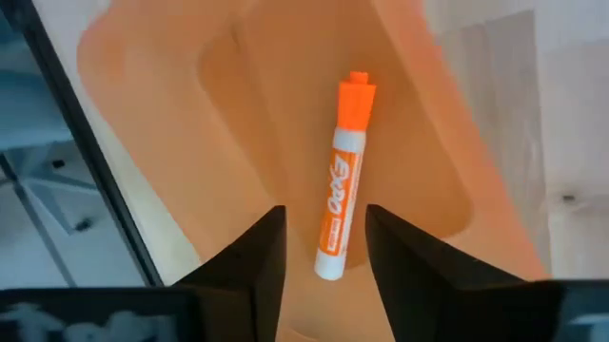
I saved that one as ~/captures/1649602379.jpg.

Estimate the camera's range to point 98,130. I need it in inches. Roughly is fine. About 9 inches.
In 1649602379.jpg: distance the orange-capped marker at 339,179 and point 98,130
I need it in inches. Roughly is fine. About 7 inches.
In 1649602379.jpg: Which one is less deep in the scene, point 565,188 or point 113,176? Point 565,188.
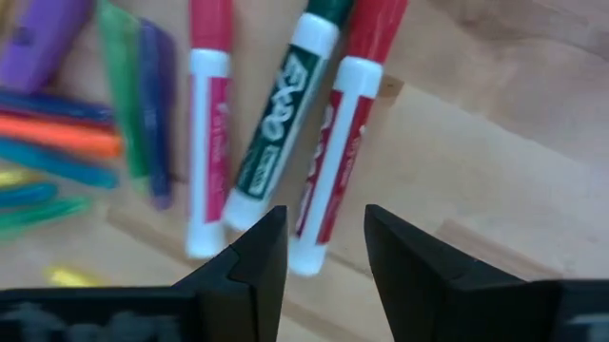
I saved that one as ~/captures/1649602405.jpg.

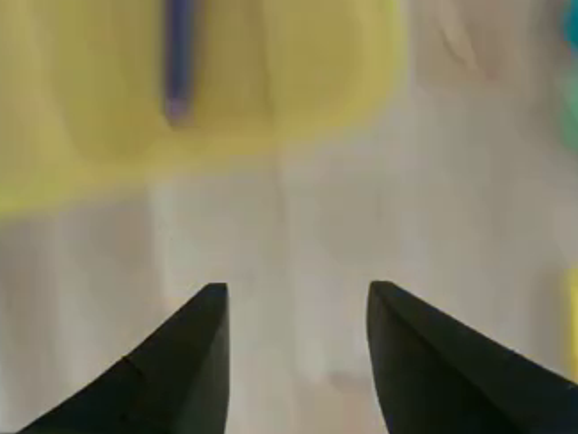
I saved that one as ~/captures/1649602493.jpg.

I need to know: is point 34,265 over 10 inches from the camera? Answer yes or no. No.
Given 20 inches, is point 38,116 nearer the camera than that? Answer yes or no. Yes.
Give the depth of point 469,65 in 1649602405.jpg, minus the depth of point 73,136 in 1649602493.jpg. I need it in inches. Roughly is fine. -3 inches.
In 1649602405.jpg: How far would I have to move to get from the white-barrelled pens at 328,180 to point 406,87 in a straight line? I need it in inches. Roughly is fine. About 2 inches.
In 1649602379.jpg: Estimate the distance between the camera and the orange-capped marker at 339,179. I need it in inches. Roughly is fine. About 7 inches.
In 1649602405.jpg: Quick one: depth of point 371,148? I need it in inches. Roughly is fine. About 6 inches.
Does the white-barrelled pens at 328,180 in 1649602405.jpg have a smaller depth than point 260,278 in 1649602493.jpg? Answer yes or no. Yes.
